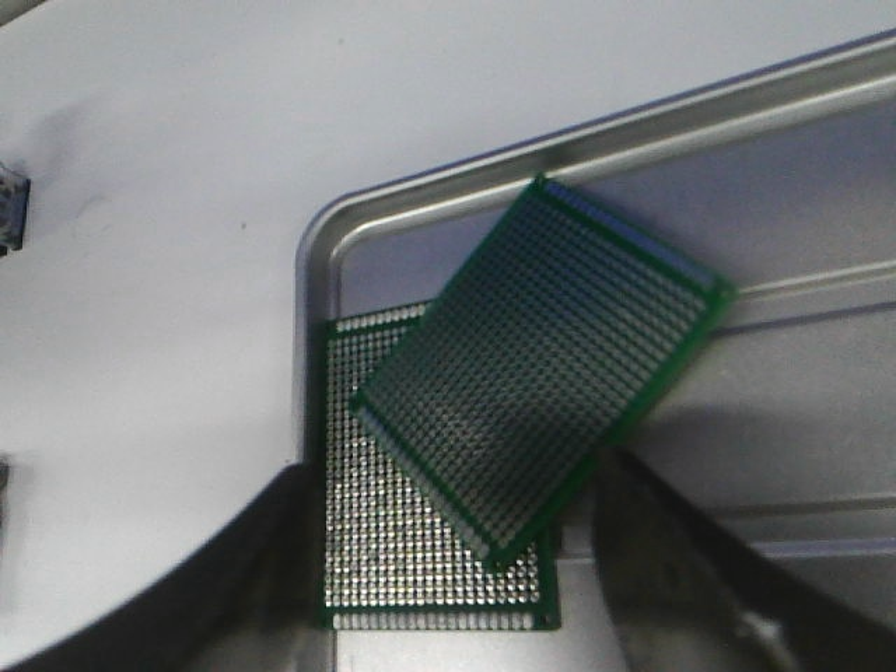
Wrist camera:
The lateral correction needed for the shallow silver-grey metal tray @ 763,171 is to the right.
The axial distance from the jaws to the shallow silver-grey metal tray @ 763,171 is 6 centimeters.
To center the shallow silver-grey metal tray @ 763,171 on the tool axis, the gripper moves 7 centimeters to the right and 5 centimeters up.
